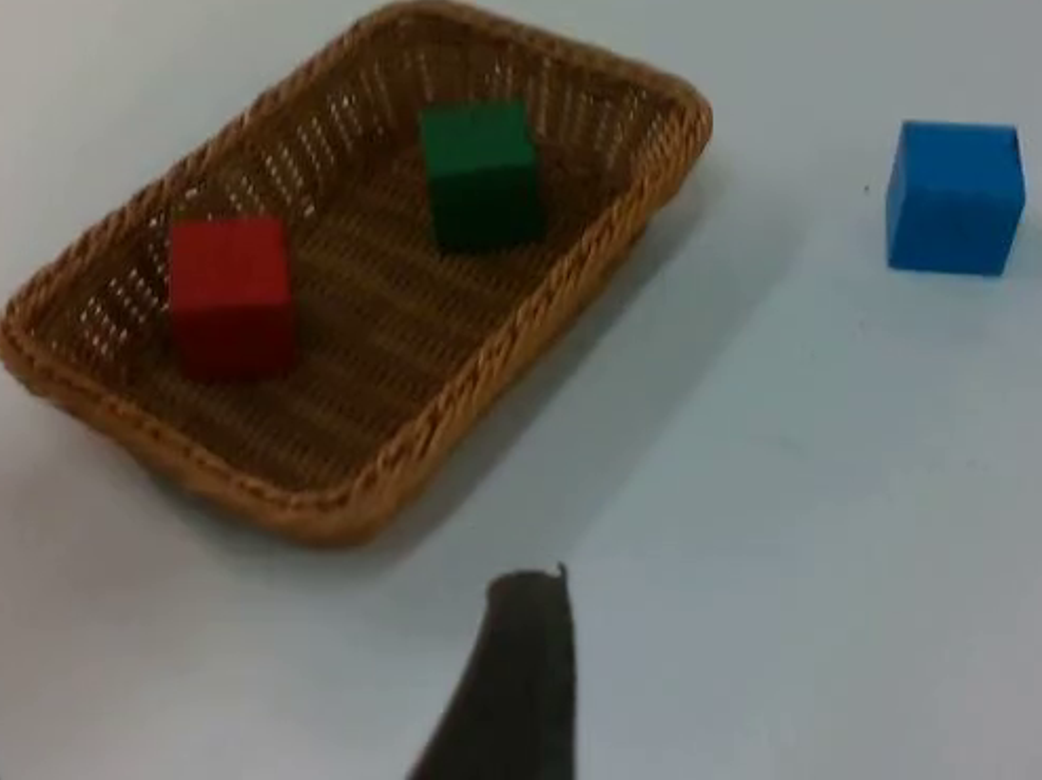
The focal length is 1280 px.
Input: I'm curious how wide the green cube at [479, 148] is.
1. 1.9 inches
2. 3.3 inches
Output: 1
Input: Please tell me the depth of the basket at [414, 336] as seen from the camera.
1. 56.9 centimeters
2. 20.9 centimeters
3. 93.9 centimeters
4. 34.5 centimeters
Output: 1
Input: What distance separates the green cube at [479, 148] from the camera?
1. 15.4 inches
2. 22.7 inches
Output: 2
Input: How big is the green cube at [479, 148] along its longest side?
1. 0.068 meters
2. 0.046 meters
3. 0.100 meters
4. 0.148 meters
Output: 1
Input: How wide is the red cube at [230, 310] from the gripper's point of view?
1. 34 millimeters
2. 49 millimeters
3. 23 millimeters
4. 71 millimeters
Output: 2
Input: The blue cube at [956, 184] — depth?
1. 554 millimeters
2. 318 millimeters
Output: 1
